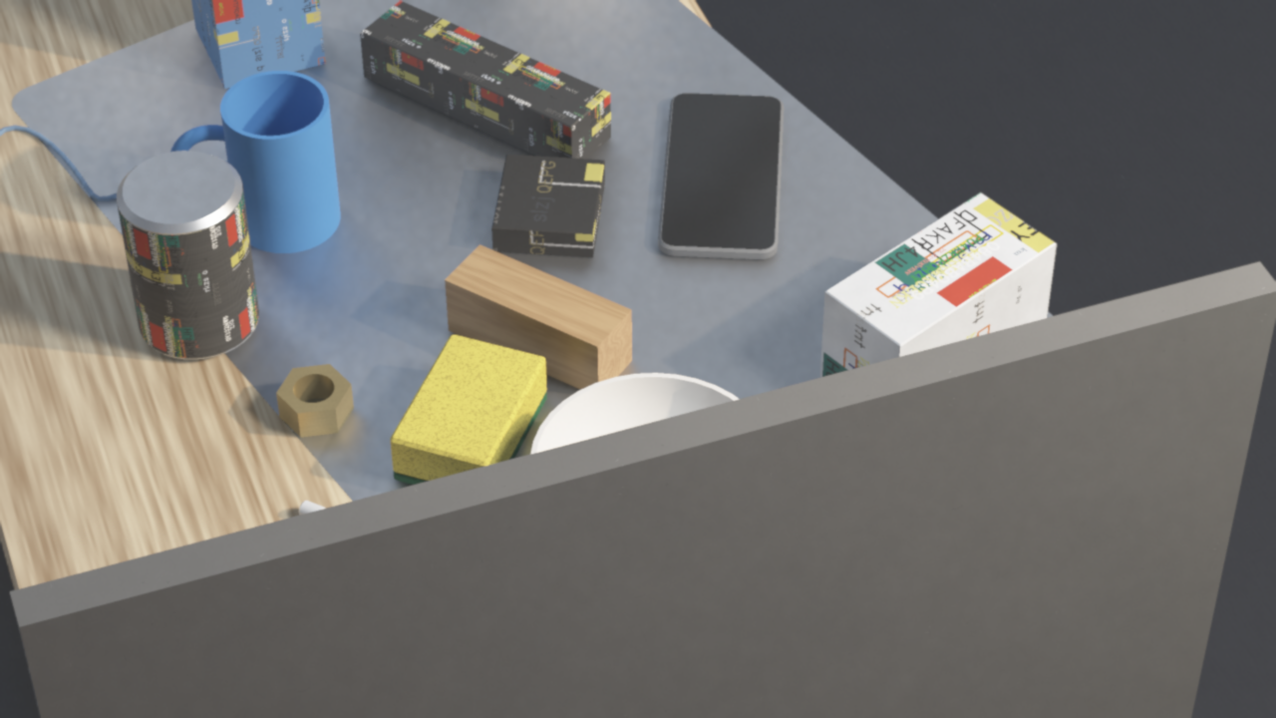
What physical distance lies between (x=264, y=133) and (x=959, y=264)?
17.91 inches

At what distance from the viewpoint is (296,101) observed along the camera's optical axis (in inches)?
70.21

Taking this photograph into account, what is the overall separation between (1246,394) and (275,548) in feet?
1.52

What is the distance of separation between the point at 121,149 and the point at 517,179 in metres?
0.27

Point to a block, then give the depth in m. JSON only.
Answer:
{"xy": [538, 317], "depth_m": 1.685}

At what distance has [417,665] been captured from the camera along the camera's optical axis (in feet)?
4.06

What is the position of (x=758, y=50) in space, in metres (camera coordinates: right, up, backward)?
(0.126, 0.324, -2.973)

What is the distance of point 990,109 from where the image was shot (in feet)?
9.52

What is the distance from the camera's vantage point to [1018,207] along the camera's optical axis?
9.160 feet

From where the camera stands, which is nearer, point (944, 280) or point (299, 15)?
point (944, 280)

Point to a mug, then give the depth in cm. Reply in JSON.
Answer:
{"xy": [279, 158], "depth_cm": 173.5}

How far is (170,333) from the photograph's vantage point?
1702 mm

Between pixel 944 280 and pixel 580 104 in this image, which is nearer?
pixel 944 280

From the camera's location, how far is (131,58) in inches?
76.08

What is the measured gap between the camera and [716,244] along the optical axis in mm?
1782

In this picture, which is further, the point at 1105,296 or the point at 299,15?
the point at 1105,296

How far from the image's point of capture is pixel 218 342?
171.1cm

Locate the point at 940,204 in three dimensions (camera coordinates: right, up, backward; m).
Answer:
(0.299, 0.152, -2.796)

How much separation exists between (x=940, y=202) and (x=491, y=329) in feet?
3.80
